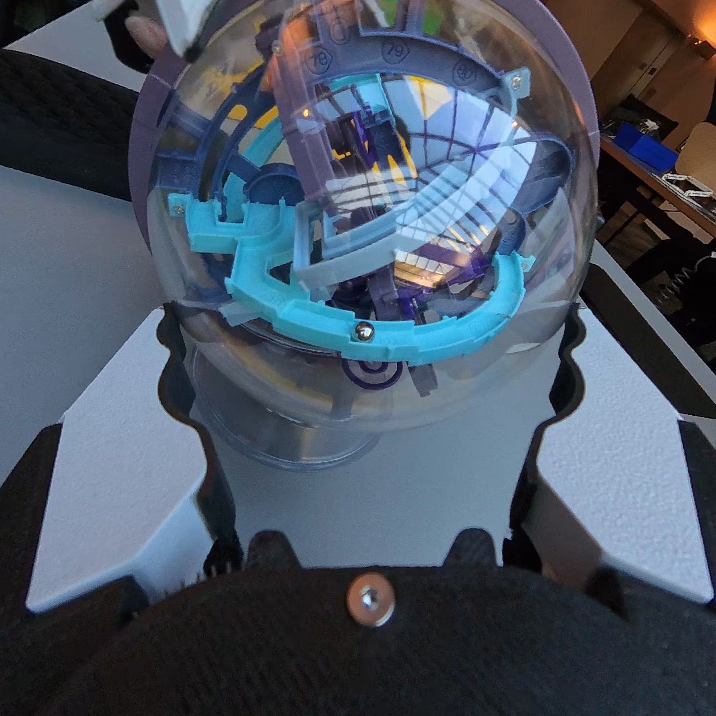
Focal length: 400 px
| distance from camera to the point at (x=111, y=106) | 11 inches. |
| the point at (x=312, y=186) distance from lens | 4 inches. |
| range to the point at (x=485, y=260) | 4 inches. |
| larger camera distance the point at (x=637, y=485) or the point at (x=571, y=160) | The point at (x=571, y=160). |
